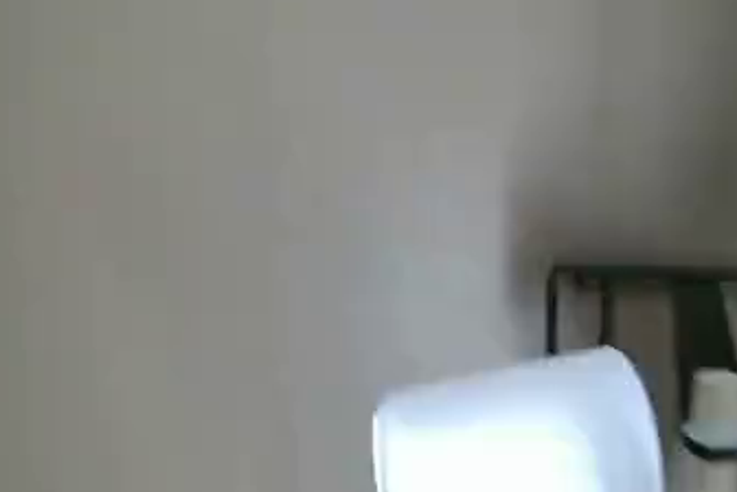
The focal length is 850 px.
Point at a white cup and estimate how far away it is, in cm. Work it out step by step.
Position in the image: (523, 466)
Edge pixels: (376, 464), (659, 454)
Span in the image = sqrt((659 - 376)**2 + (464 - 454)**2) = 283 px
Real span ~ 9.0 cm
Depth = focal length * real span / span in the image = 850 * 9.0 / 283 = 27.0 cm
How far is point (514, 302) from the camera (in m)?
0.42
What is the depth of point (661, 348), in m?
0.41
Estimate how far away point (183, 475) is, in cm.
49.4
